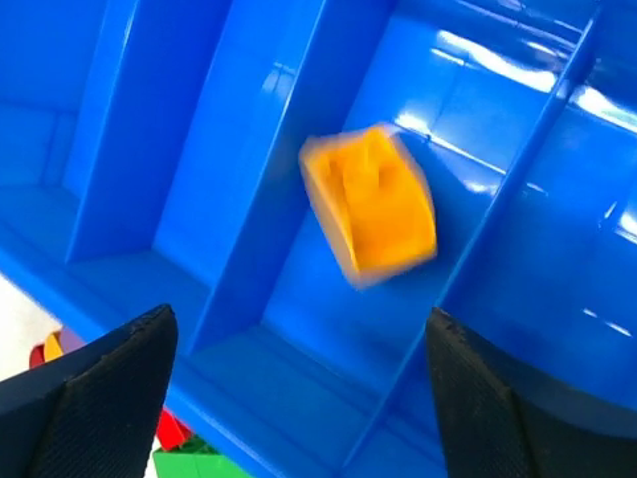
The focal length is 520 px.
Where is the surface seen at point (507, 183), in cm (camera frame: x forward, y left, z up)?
(18.4, -6.7, 2.0)

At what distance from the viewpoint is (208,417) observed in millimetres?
196

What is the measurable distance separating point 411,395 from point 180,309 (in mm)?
119

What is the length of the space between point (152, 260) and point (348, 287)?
114 mm

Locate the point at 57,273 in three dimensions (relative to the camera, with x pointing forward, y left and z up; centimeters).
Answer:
(24.0, 12.1, -1.6)

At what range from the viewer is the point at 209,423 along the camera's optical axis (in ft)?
0.639

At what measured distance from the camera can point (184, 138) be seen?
0.922 feet

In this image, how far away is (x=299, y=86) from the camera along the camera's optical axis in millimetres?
193

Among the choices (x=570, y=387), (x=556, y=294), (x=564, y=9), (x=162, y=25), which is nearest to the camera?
(x=570, y=387)

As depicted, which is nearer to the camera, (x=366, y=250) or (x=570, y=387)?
(x=570, y=387)

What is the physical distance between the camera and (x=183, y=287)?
27.4cm

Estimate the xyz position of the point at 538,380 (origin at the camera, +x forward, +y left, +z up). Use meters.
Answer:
(0.093, -0.040, -0.026)

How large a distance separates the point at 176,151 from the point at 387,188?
0.138 m

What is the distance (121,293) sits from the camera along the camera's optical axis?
0.246m

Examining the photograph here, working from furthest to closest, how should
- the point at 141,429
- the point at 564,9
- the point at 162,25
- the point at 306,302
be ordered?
1. the point at 306,302
2. the point at 162,25
3. the point at 564,9
4. the point at 141,429

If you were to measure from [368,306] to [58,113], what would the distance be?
21.3cm

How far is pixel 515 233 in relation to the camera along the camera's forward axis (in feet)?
0.705

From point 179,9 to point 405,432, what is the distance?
0.217m

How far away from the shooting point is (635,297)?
0.198 meters

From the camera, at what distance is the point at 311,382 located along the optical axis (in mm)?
242

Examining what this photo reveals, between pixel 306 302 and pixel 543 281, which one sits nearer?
pixel 543 281

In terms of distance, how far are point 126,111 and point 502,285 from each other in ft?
0.609
